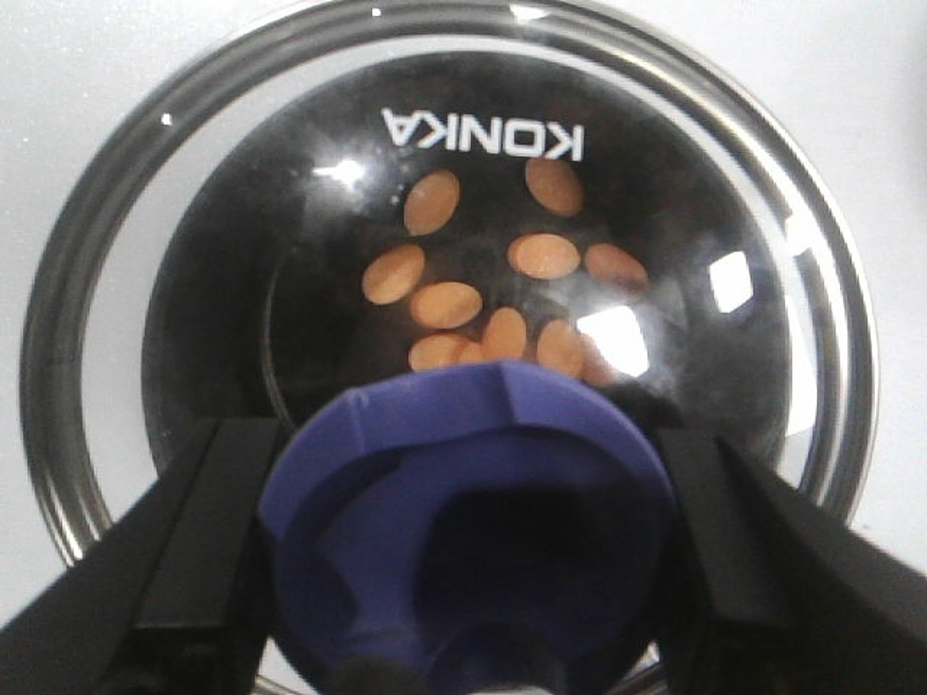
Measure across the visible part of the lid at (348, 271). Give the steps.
True span ≈ 14.4 cm
Opposite edges: (34, 289), (847, 243)
Span in the image = sqrt((847 - 34)^2 + (289 - 243)^2) = 814 px
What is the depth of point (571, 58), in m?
0.136
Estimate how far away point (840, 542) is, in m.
0.067
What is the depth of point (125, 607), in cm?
6.1
